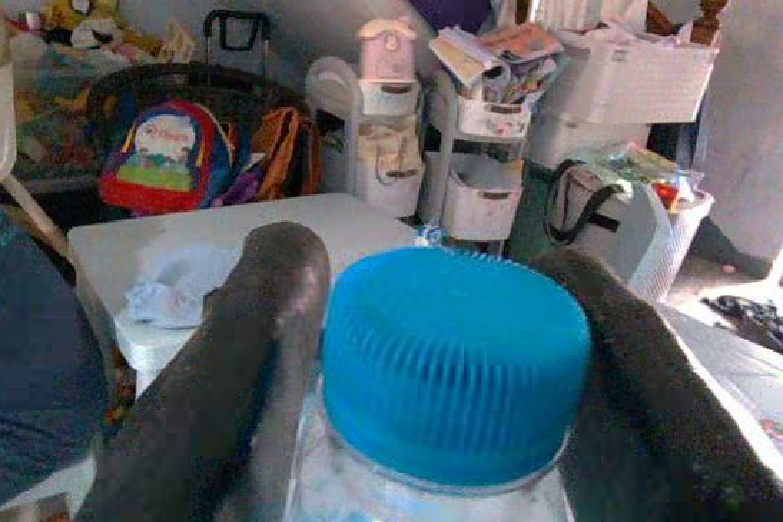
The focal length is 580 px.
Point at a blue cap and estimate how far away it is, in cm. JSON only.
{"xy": [455, 353], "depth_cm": 6.3}
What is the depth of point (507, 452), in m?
0.065
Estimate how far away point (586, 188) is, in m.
1.531
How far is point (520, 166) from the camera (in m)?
1.592
